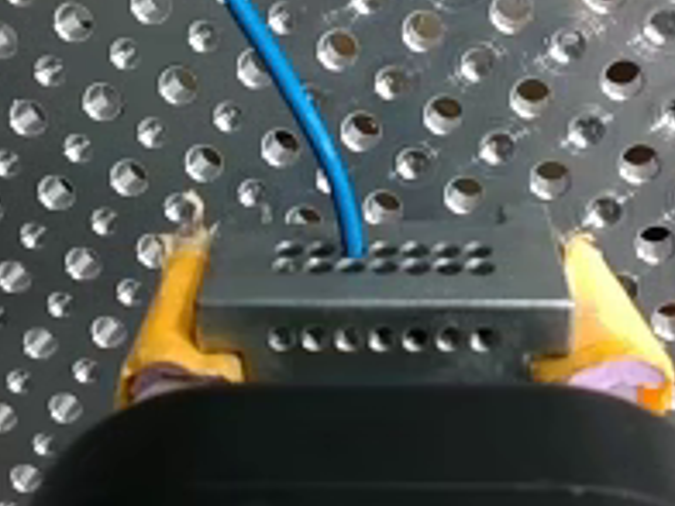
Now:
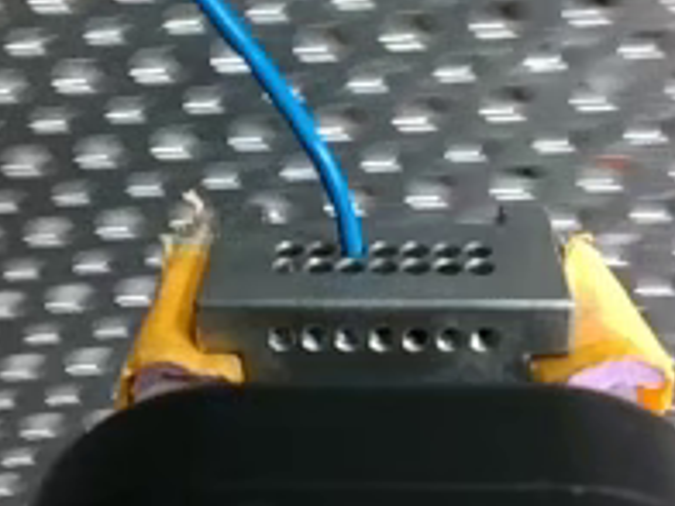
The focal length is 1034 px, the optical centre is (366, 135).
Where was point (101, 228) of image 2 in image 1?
hidden
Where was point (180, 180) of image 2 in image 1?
hidden
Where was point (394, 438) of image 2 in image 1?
on the gripper
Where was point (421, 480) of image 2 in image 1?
on the gripper
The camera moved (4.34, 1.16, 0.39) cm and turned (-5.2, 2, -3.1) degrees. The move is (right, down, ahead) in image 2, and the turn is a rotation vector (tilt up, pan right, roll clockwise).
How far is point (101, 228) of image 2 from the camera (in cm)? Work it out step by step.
Match in image 1: hidden, so can't triangulate
Depth by eye ≈ 26.4 cm
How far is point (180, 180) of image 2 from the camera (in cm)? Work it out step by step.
Match in image 1: hidden, so can't triangulate
Depth by eye ≈ 25.5 cm
